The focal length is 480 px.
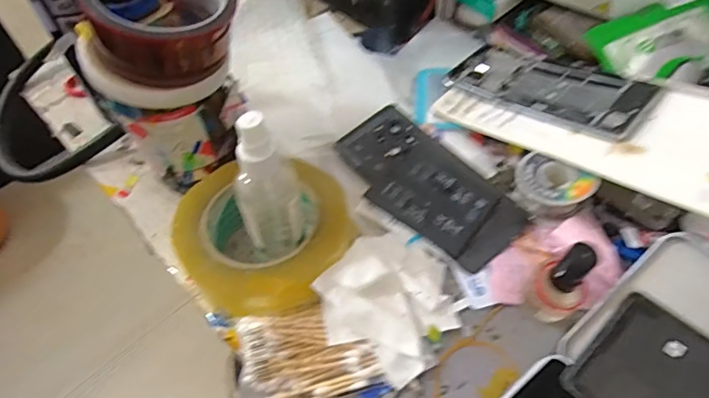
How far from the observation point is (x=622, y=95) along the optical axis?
381 mm

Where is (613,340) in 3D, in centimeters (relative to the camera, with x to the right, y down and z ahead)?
(15.1, 8.3, 27.7)

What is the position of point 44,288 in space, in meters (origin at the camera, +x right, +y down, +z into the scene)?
(-0.788, 0.228, 1.209)

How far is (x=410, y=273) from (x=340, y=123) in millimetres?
153

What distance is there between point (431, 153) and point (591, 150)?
119 mm

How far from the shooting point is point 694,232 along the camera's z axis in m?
0.337

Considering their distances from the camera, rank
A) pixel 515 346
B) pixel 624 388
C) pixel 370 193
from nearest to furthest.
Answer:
pixel 624 388 → pixel 515 346 → pixel 370 193

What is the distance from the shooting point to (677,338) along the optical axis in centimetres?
26.9

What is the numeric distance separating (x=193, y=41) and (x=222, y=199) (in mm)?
112

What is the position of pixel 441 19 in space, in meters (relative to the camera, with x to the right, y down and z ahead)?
(0.096, -0.198, 0.526)

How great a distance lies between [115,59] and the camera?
0.322 metres

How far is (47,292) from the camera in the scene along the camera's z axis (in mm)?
1201

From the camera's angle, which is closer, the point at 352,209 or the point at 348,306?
the point at 348,306

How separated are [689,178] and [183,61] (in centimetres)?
35.3

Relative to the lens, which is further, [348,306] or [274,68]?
[274,68]

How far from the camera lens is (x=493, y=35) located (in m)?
0.485

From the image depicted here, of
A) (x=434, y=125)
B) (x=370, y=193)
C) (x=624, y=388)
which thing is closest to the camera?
(x=624, y=388)

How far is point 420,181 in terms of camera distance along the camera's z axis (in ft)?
1.237

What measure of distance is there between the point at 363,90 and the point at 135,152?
0.708 feet

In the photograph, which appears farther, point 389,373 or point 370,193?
point 370,193

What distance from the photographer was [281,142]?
399 mm

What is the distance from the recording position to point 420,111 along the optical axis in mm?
431

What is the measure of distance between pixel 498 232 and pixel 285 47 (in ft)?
0.892
